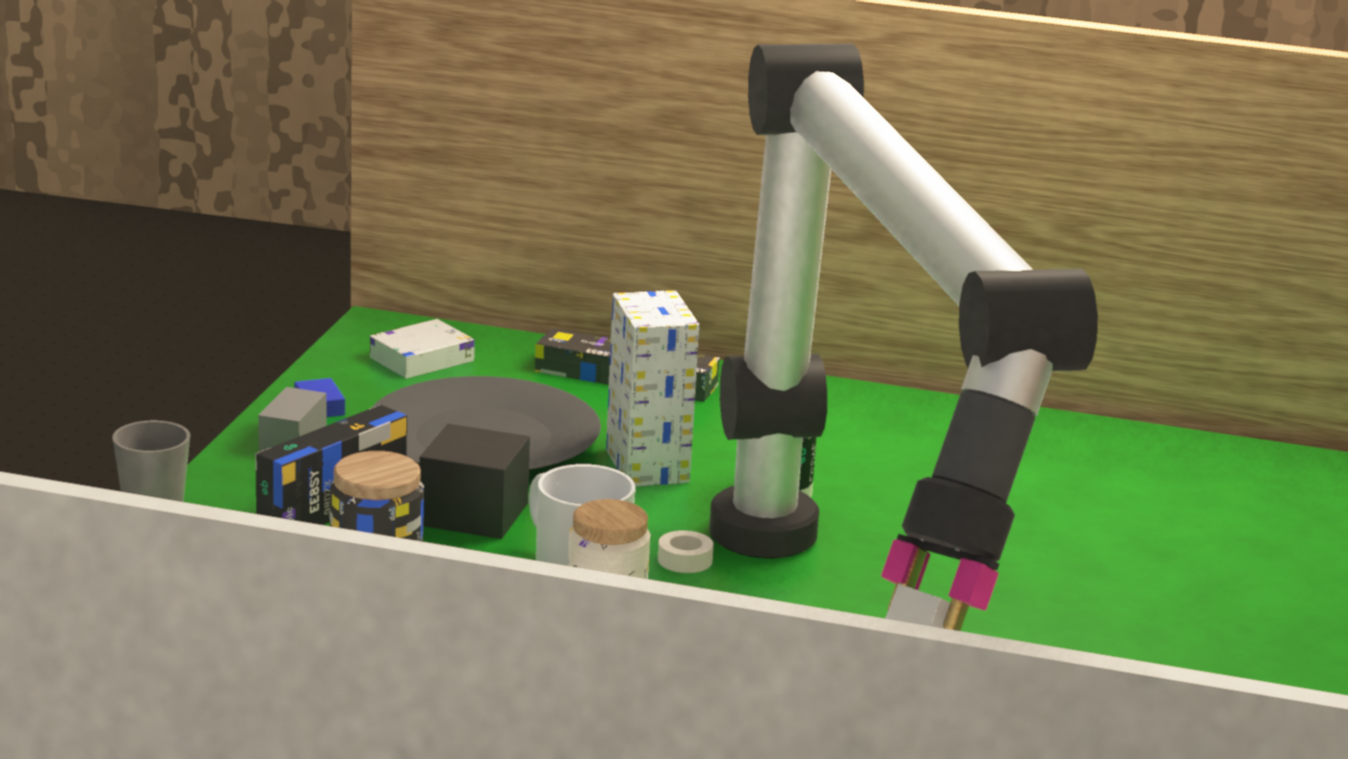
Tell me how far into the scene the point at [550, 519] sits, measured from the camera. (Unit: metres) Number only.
2.52
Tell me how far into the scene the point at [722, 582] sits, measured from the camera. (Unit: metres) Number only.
2.57
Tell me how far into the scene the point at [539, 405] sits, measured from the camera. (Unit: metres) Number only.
2.91
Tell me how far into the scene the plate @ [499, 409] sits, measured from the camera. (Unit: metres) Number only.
2.91
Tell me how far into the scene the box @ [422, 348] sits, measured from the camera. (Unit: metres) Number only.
3.00
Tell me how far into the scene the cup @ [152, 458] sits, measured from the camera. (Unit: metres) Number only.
2.55
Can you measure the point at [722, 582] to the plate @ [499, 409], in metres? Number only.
0.44
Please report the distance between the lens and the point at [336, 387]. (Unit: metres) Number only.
2.90
